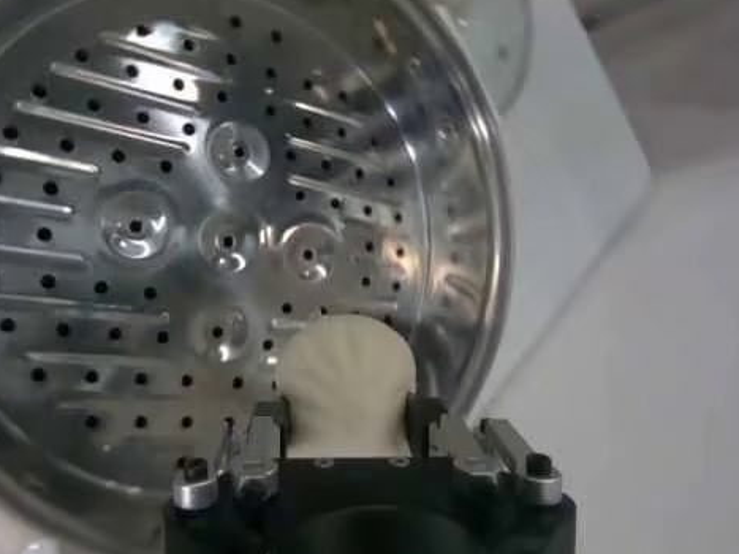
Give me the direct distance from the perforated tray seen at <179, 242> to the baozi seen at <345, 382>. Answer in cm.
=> 14.1 centimeters
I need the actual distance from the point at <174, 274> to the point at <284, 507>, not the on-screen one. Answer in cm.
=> 19.2 centimeters
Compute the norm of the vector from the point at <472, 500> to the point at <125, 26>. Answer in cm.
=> 27.7 centimeters
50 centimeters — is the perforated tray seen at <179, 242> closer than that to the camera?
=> yes
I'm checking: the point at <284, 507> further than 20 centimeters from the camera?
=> no
